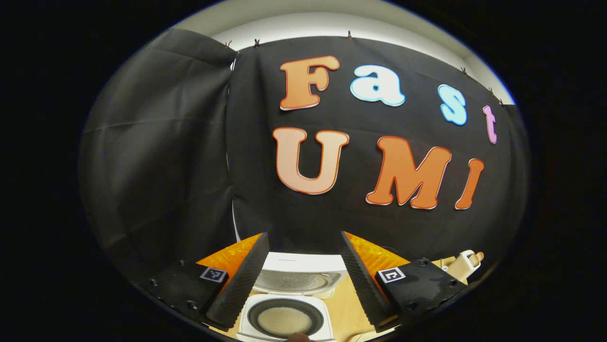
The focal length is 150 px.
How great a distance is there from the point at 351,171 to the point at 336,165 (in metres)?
0.069

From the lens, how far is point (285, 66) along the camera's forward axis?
60.0 cm

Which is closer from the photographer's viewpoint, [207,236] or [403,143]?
[403,143]

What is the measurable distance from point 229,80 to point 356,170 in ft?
3.042

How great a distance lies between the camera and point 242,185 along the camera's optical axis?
0.818 m

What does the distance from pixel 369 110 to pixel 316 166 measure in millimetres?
359

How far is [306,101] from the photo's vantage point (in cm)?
60.5

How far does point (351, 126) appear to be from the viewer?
1.849 ft

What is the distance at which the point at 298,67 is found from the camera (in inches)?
22.97

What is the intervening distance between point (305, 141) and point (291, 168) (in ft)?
0.519

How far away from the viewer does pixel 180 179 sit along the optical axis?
0.485 m

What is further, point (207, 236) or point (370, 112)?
point (207, 236)

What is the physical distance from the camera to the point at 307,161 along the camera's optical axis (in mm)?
660

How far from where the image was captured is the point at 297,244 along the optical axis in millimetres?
790

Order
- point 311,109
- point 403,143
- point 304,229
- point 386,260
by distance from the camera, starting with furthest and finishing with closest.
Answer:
point 304,229
point 311,109
point 403,143
point 386,260

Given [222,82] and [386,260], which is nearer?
[386,260]

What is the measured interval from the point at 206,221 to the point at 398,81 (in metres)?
1.200

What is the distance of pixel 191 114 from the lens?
494 millimetres

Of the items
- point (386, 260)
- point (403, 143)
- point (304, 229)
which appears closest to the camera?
point (386, 260)

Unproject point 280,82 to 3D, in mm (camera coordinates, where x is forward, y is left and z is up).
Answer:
(629, 116, 521)

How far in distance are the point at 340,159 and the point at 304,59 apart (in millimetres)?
614

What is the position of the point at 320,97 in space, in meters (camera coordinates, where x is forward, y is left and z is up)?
(0.584, -0.073, 0.378)

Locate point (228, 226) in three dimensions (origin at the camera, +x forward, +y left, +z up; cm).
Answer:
(80.6, 46.6, -36.8)
